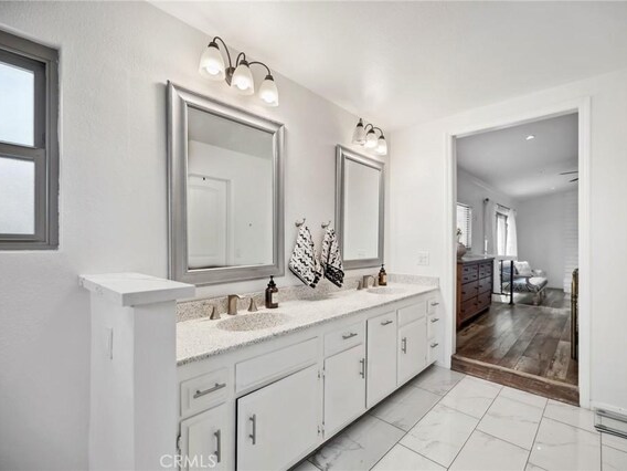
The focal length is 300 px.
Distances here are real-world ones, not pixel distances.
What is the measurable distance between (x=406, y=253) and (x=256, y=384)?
218 centimetres

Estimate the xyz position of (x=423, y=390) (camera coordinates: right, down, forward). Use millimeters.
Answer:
(912, 1281, 2437)

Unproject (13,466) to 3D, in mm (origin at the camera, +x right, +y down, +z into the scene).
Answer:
(-1105, 851, 1151)

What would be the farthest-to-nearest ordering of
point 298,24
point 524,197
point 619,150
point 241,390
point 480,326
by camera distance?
point 524,197, point 480,326, point 619,150, point 298,24, point 241,390

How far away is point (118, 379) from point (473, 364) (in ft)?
9.24

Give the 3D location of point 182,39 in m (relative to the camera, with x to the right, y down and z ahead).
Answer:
(-0.71, -1.06, 1.65)

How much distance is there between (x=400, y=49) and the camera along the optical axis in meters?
1.85

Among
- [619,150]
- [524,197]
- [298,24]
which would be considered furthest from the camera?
[524,197]

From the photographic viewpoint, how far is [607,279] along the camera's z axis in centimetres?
204

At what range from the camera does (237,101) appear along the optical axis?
6.23 feet

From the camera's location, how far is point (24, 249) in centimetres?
120

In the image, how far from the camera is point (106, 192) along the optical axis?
54.7 inches

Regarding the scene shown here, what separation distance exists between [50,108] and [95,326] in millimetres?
917

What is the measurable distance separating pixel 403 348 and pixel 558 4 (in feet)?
7.52

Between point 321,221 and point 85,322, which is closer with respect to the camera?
point 85,322

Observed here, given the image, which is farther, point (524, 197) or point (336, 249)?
point (524, 197)

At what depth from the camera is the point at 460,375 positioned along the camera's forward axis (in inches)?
106

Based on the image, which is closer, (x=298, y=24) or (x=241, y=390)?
(x=241, y=390)

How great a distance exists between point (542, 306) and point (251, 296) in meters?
5.69

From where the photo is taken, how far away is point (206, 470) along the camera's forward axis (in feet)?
3.88

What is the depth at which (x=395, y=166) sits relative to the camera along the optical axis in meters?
3.18

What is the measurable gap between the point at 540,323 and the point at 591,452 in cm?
293

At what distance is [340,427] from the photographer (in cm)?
178
